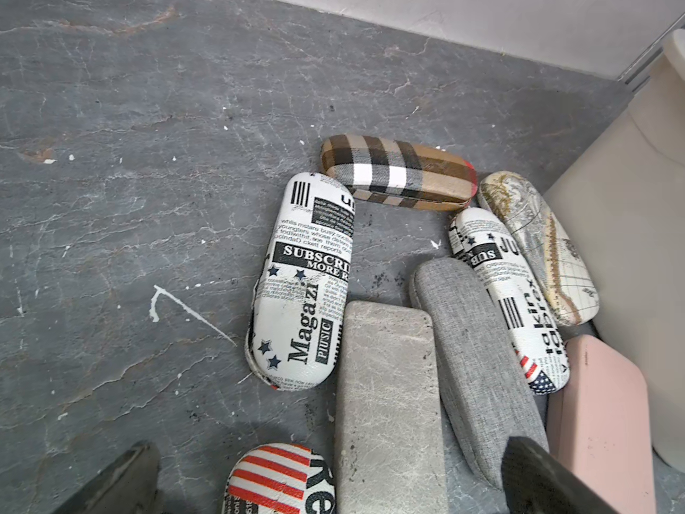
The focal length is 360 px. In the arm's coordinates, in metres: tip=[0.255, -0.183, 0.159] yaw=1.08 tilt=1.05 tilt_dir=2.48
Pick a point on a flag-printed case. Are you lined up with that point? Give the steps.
Flag-printed case: pixel (283, 512)
Spot straight below the gripper: (273, 485)
Error right in the image: about 0.007 m
Error up in the image: about -0.011 m
Image right, in the arm's axes = (cos(yaw), sin(yaw)) = (cos(1.08), sin(1.08)) = (0.471, 0.882)
Image up, in the arm's axes = (-sin(yaw), cos(yaw)) = (-0.882, 0.471)
Move = error right * image right + error up * image up = 0.007 * (0.471, 0.882) + (-0.011) * (-0.882, 0.471) = (0.013, 0.001) m
Target = tip + move = (0.255, -0.183) + (0.013, 0.001) = (0.268, -0.182) m
Distance to move = sqrt(0.013^2 + 0.001^2) = 0.013 m
Lined up (within 0.02 m)? 0.013 < 0.02, so yes
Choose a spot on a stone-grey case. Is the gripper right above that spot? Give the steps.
Stone-grey case: pixel (388, 430)
Spot straight below the gripper: (273, 485)
Error right in the image: about 0.069 m
Error up in the image: about 0.028 m
Image right, in the arm's axes = (cos(yaw), sin(yaw)) = (cos(1.08), sin(1.08)) = (0.471, 0.882)
Image up, in the arm's axes = (-sin(yaw), cos(yaw)) = (-0.882, 0.471)
Move = error right * image right + error up * image up = 0.069 * (0.471, 0.882) + 0.028 * (-0.882, 0.471) = (0.008, 0.074) m
Target = tip + move = (0.255, -0.183) + (0.008, 0.074) = (0.263, -0.109) m
Distance to move = sqrt(0.008^2 + 0.074^2) = 0.074 m
Lined up (within 0.02 m)? 0.074 >= 0.02, so no
